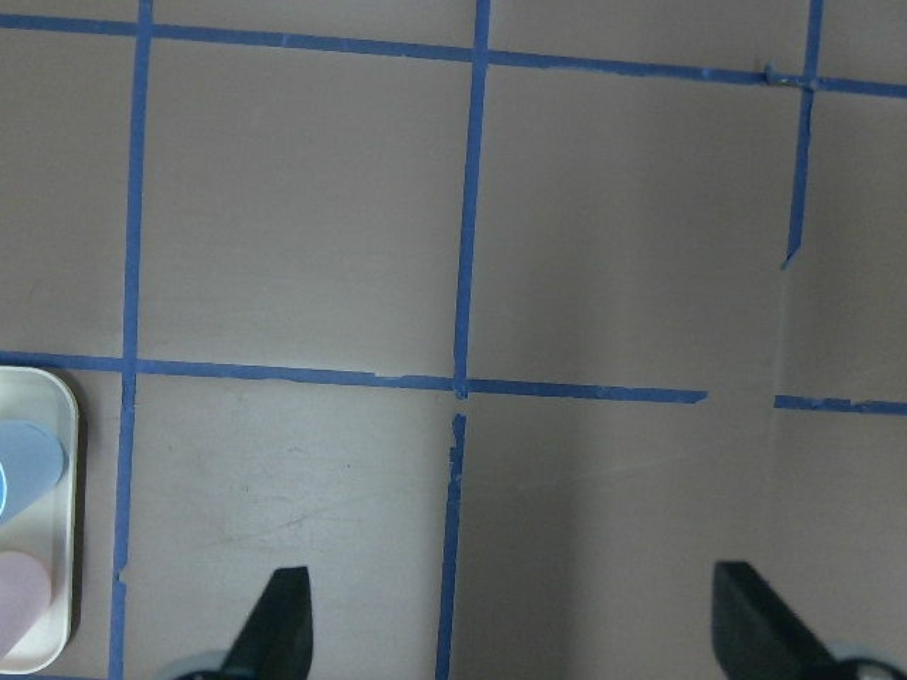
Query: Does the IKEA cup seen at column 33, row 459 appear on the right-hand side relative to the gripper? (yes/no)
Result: No.
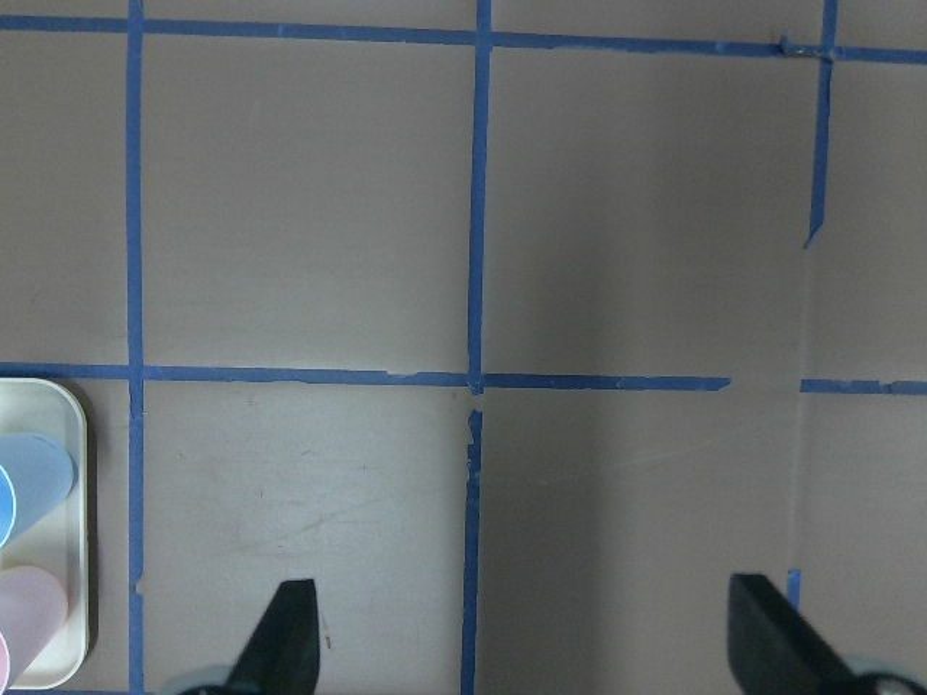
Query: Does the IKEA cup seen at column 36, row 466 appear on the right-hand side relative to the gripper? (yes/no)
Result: No.
